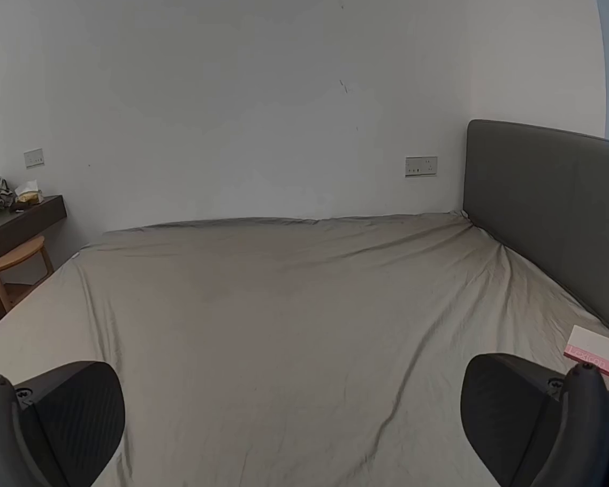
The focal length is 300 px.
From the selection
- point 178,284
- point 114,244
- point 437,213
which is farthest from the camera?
point 437,213

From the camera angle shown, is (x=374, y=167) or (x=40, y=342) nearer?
(x=40, y=342)

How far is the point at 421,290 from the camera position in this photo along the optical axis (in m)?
0.910

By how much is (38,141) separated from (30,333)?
123.9 cm

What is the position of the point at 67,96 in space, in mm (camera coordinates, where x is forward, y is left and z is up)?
(1173, 1273, 767)

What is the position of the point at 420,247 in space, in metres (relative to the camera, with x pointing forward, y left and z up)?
(1.186, -0.473, -0.021)

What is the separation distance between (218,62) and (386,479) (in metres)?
1.553

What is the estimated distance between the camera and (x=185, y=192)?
144.4cm

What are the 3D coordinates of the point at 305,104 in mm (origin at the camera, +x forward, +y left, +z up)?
(1307, -8, 641)

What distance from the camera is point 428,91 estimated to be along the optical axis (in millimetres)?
1302

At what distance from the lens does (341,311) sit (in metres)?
0.848

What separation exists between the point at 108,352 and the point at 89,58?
144.1 centimetres

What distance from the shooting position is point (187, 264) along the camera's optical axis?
44.51 inches

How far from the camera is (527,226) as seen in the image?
0.986m

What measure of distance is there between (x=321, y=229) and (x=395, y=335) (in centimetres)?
74.1

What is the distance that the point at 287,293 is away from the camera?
94.3cm

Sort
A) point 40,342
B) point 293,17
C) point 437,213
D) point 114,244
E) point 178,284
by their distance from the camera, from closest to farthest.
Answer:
point 40,342 → point 178,284 → point 293,17 → point 114,244 → point 437,213

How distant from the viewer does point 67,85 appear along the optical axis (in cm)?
114.7

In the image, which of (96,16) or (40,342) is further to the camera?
(96,16)

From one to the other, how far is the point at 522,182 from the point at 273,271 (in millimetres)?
1023

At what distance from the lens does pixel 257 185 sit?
1455 millimetres

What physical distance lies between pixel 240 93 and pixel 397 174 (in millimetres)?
865

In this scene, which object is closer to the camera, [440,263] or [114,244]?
[440,263]
